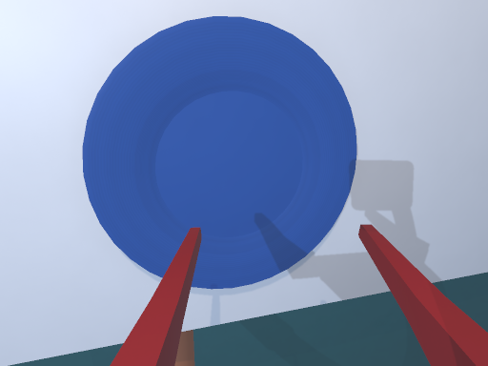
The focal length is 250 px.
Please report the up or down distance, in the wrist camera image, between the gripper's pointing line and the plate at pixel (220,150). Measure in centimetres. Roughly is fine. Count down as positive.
-2
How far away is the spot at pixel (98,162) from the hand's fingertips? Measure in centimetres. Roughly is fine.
14
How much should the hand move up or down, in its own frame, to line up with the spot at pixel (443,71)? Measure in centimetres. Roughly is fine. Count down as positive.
-7
